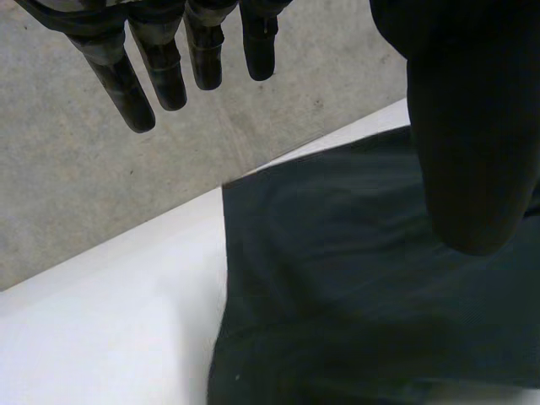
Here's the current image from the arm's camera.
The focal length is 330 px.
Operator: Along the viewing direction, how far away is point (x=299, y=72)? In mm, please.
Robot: 717 mm
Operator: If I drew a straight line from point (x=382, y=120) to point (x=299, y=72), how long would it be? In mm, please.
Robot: 215 mm
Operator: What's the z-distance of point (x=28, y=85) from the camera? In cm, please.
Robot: 54.9 cm
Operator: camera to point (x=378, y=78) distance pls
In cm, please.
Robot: 79.2 cm
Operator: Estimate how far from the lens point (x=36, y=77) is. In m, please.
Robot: 0.551 m
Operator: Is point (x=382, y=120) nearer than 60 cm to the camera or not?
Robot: no
